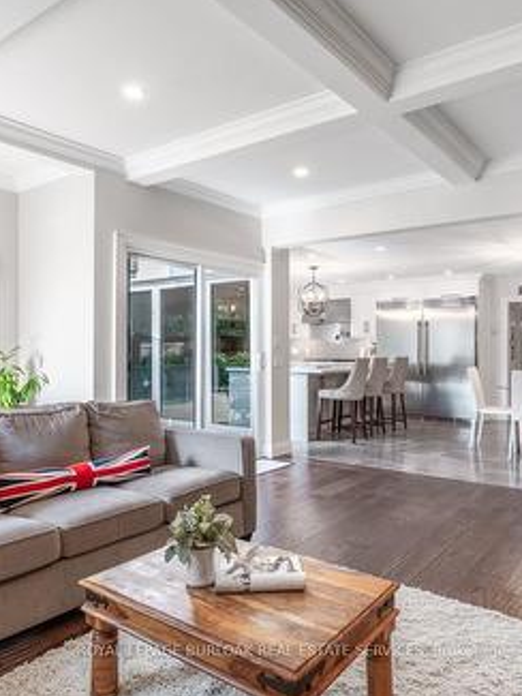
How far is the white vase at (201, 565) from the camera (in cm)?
173.1
